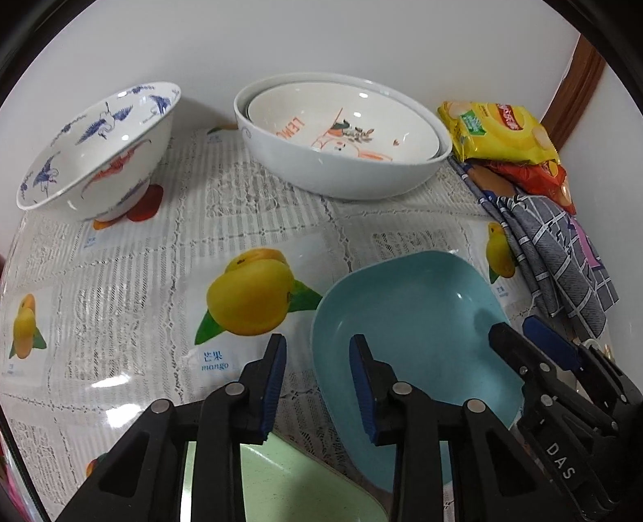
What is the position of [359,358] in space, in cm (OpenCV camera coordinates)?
(1.5, 3.8, 9.3)

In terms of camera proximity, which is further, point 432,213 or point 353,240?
point 432,213

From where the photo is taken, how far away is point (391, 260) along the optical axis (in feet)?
0.483

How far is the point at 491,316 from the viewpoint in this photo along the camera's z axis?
0.463 feet

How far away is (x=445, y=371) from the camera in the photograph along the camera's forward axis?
135mm

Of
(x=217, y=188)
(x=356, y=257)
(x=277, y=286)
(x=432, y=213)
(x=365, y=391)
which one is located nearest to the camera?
(x=365, y=391)

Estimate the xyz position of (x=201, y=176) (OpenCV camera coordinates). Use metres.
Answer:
(-0.112, -0.082, 0.208)

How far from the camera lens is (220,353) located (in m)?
0.132

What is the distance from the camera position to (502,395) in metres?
0.117

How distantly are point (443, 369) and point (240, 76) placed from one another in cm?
33.8

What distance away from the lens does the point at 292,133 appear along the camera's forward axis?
237mm

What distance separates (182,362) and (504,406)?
208mm

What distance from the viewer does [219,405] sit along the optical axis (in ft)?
0.208

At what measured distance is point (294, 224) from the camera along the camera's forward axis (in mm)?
190

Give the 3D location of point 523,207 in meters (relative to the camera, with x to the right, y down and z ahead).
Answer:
(0.214, -0.061, 0.198)

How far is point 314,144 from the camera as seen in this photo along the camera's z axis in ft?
0.773

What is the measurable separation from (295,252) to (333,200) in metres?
0.065

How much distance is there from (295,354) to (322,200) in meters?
0.129

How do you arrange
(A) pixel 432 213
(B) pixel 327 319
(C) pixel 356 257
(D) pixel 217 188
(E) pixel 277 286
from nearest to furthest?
(B) pixel 327 319
(E) pixel 277 286
(C) pixel 356 257
(D) pixel 217 188
(A) pixel 432 213

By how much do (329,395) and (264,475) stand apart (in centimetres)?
5.6

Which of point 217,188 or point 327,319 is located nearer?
point 327,319

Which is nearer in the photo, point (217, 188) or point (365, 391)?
point (365, 391)

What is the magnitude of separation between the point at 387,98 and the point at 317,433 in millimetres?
317
